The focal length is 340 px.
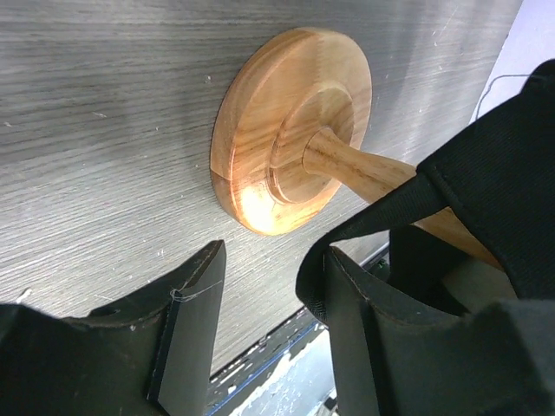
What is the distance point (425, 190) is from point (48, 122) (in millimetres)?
164

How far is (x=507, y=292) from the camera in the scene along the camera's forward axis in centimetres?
17.1

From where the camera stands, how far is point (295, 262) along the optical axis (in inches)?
14.60

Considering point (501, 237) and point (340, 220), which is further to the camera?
point (340, 220)

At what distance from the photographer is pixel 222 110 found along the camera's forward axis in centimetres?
19.9

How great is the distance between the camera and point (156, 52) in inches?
6.27

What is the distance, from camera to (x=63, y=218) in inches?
6.47

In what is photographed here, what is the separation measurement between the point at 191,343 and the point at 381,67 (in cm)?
30.0

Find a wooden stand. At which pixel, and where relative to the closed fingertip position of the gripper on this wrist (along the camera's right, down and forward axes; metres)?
[290,130], offset (0.011, -0.067, 0.067)

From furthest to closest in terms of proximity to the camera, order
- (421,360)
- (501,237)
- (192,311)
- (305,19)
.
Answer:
(305,19) > (501,237) > (192,311) > (421,360)

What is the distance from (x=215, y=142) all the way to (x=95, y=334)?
0.170 meters

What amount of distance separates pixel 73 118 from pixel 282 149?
11.7 centimetres

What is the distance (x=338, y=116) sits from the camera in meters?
0.247

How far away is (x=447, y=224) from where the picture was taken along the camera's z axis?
0.580 feet

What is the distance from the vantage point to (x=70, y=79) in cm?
13.9

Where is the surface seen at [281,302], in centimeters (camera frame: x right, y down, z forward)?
(0.4, 10.8, 39.2)

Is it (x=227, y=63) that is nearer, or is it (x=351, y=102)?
(x=227, y=63)

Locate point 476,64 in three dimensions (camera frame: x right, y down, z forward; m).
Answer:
(0.295, -0.214, 0.497)
